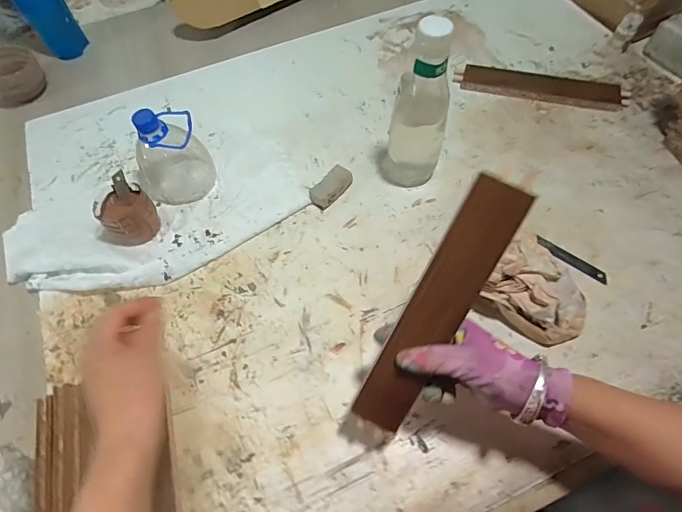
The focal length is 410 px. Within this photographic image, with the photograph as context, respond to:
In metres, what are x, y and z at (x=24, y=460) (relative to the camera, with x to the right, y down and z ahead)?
(-0.337, 0.217, 0.432)

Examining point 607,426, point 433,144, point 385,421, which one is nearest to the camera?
point 607,426

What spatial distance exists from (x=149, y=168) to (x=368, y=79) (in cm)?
42.4

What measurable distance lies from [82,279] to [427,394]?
0.484 meters

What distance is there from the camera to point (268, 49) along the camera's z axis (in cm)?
79.4

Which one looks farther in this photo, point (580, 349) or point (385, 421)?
point (580, 349)

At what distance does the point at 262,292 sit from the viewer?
0.547m

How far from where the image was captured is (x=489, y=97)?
0.715 meters

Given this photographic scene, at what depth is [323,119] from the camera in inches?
27.92

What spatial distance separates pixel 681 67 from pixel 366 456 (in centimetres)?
86.1

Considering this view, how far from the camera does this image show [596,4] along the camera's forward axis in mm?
803

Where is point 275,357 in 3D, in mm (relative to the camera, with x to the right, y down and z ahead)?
(-81, 126, 503)

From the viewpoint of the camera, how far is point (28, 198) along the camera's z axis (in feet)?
2.117

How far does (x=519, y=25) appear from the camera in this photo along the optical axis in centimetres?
80.8

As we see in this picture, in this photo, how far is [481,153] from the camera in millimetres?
636

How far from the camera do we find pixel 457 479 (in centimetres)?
42.9

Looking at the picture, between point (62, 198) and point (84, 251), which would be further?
point (62, 198)

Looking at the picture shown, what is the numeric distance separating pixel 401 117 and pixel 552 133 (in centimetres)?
31.3

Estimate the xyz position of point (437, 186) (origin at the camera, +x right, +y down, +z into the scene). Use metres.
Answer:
(0.147, -0.106, 0.620)

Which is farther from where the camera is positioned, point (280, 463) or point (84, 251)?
point (84, 251)

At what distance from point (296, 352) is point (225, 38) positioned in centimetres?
67.7

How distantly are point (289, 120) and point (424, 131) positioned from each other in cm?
27.3

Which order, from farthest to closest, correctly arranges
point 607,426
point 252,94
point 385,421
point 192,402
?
point 252,94, point 192,402, point 385,421, point 607,426
